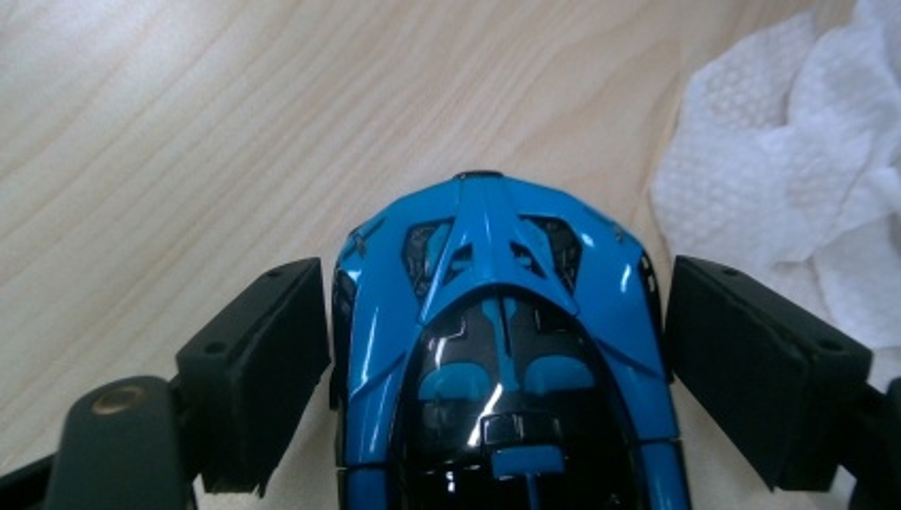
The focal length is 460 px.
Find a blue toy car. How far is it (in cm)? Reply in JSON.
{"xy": [502, 402], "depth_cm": 7.3}
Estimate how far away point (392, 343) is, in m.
0.079
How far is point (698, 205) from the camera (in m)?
0.127
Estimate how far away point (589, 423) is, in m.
0.074
